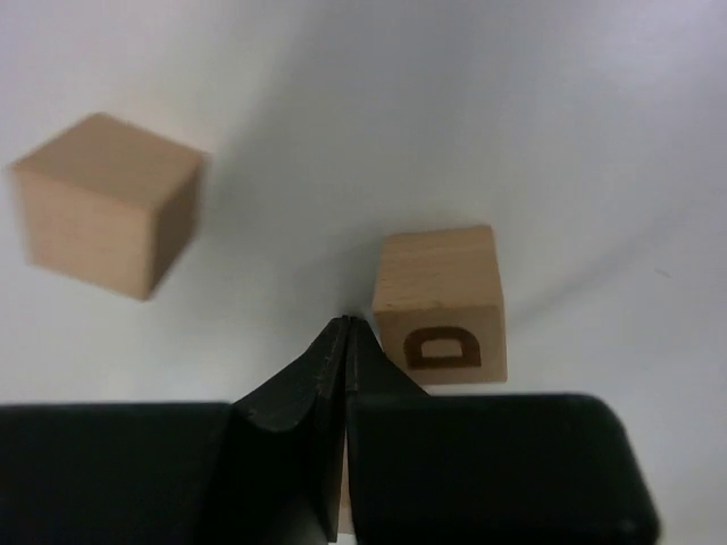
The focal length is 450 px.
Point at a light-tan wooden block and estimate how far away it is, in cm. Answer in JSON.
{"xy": [109, 190], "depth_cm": 9.5}
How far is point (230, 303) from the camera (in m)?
0.15
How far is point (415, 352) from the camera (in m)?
0.11
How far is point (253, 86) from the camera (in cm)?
10.3
